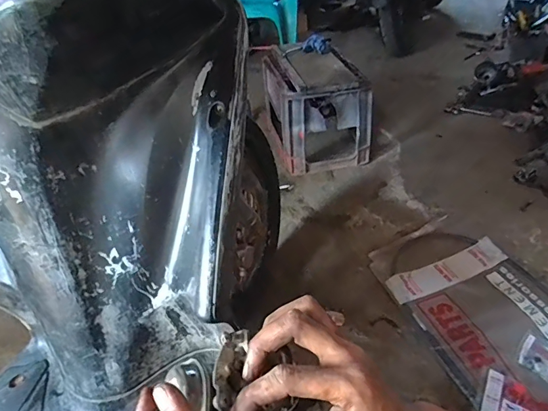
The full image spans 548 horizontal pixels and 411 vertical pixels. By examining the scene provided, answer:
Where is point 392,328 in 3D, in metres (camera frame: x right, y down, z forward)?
(0.252, 0.262, 0.878)

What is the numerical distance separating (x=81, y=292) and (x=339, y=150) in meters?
1.184

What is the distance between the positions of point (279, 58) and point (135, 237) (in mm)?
1062

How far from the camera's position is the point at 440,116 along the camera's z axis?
156.1 cm

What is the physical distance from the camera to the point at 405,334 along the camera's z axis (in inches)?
33.76

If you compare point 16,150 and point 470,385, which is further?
point 470,385

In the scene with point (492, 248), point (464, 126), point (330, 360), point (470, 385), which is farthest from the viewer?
point (464, 126)

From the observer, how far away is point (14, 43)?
0.296 meters

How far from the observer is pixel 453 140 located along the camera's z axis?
4.677ft

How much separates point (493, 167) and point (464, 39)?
5.026 ft

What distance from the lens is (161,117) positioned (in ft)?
1.396

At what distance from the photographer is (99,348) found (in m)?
0.488

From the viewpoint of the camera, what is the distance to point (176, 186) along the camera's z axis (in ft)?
1.454

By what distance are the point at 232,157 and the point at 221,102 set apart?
0.059m

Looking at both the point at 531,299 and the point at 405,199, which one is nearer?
the point at 531,299

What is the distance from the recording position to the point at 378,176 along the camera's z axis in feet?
4.236

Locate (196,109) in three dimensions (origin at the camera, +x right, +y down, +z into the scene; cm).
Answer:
(-8.2, -10.1, 43.5)

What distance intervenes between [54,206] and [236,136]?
0.195 m

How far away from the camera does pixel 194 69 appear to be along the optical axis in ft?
1.420

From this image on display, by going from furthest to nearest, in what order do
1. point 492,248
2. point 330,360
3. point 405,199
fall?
point 405,199 → point 492,248 → point 330,360

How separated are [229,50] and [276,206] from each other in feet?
1.890

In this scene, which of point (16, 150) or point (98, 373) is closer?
point (16, 150)

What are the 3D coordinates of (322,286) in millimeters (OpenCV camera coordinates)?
(121, 200, 1020)
